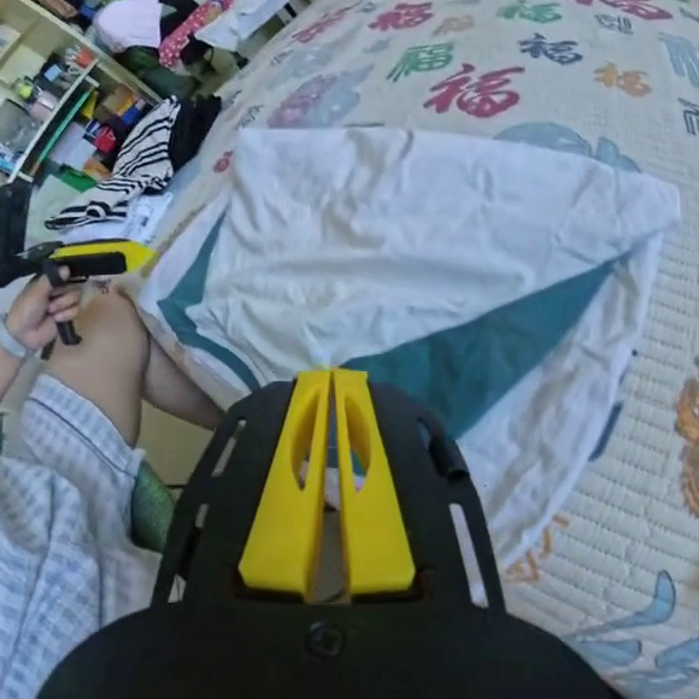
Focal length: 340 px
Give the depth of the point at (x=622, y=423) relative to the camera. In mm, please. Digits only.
151
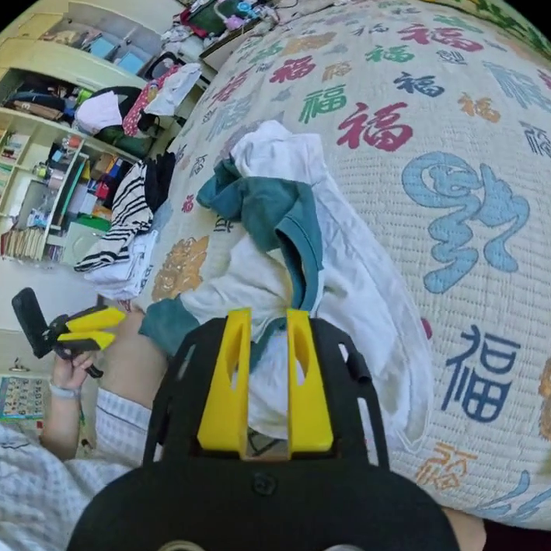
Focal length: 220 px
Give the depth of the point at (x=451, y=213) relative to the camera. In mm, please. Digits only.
171
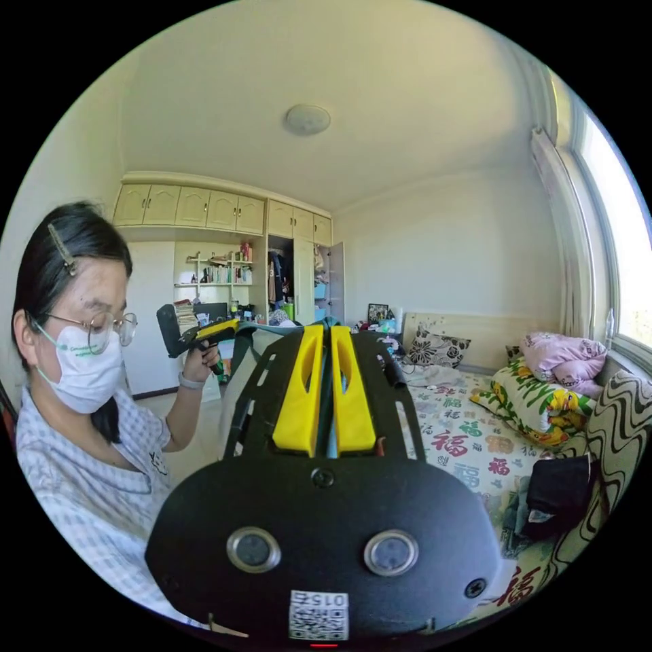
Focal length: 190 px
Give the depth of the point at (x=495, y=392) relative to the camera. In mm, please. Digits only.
978
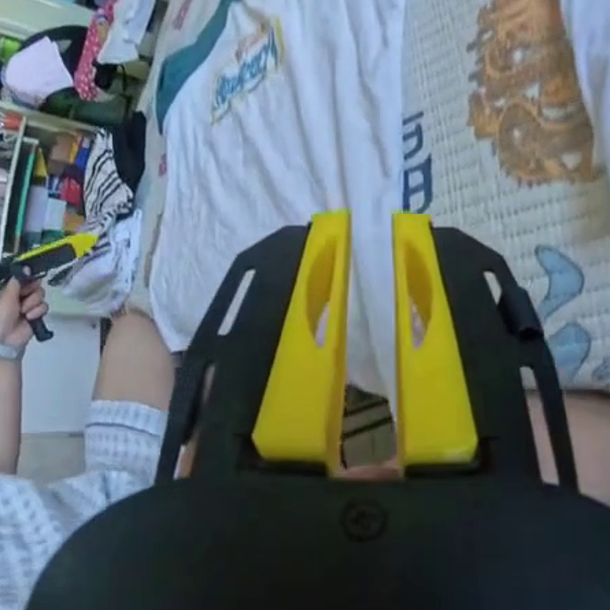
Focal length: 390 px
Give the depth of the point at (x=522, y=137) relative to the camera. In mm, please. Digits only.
176
